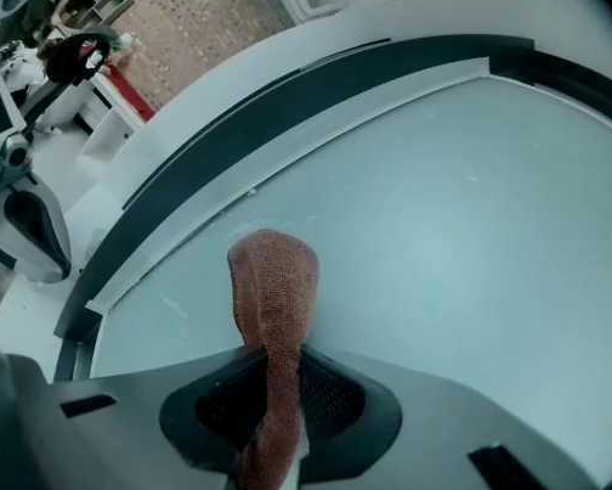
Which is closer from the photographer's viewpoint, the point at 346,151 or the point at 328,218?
the point at 328,218

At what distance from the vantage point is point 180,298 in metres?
0.21

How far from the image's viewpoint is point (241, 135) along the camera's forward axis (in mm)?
247

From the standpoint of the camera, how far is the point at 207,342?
15.2 cm

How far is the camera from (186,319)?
18.3 centimetres

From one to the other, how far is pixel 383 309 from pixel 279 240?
3.25 inches

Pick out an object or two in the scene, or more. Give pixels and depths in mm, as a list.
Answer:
- cloth (275, 283): 100 mm

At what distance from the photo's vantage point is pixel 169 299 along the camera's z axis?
8.66 inches

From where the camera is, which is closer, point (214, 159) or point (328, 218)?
point (328, 218)

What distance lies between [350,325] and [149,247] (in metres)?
0.39

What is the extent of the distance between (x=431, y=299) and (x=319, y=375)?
0.282 ft

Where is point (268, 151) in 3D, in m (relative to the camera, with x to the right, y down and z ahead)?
(-0.058, -0.154, 0.280)

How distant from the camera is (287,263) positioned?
0.10 meters

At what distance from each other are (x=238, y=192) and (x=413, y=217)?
270 mm

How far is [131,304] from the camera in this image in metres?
0.27

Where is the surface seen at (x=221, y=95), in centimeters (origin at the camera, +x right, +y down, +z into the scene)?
(-45.6, -86.2, 81.9)

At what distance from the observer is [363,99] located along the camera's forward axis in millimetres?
271

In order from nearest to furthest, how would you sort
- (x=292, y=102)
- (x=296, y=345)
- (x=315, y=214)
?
(x=296, y=345) < (x=315, y=214) < (x=292, y=102)
